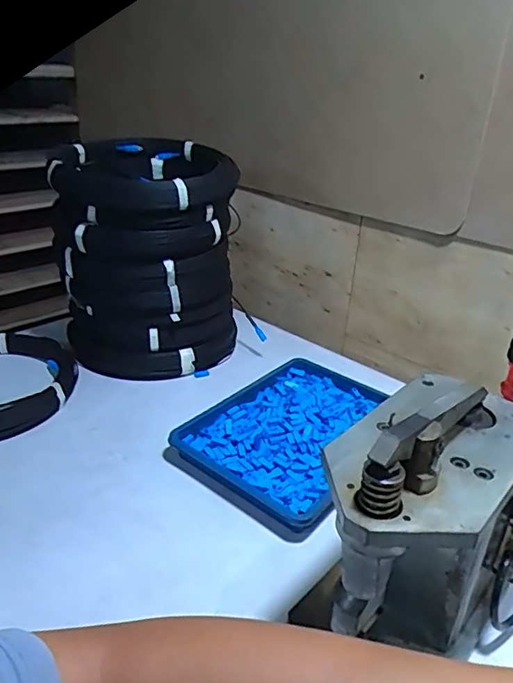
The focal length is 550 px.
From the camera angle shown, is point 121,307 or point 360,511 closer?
point 360,511

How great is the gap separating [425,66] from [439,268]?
0.328 metres

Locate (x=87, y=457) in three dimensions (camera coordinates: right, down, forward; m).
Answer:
(-0.230, 0.159, 0.748)

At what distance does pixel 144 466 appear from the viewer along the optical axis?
2.448 feet

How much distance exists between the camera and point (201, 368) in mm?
961

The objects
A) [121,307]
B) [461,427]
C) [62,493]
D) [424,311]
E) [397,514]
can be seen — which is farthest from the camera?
[424,311]

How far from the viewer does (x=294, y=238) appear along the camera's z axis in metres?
1.173

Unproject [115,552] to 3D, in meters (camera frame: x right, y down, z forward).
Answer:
(-0.163, 0.243, 0.629)

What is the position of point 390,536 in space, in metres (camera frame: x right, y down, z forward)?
(0.094, 0.138, 0.385)

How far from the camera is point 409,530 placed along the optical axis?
0.385 meters

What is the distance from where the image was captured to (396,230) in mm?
987

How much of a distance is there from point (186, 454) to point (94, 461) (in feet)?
0.409

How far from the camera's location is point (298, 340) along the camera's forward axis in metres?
1.078

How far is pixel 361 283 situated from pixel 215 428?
0.478 m

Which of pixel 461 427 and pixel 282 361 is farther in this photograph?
pixel 282 361

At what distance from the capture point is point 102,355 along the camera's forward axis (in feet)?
3.122

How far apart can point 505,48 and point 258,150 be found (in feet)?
1.414

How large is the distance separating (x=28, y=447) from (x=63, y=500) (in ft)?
0.414

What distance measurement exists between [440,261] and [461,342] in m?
0.160

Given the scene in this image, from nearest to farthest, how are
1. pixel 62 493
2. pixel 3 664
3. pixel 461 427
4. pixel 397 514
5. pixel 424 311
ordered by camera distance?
pixel 3 664 < pixel 397 514 < pixel 461 427 < pixel 62 493 < pixel 424 311

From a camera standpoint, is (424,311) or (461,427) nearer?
(461,427)

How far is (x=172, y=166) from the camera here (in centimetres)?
95.7

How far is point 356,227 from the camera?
42.34 inches
